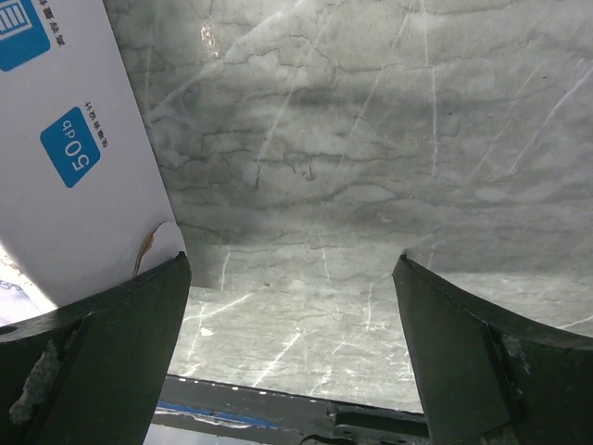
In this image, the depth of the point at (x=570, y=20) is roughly 8.5 centimeters.
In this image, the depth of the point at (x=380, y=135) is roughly 11.2 centimeters.
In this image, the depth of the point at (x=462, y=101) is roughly 10.1 centimeters.
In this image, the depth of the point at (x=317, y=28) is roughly 9.4 centimeters.
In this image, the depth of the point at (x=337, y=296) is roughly 17.2 centimeters.
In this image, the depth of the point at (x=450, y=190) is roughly 12.2 centimeters.
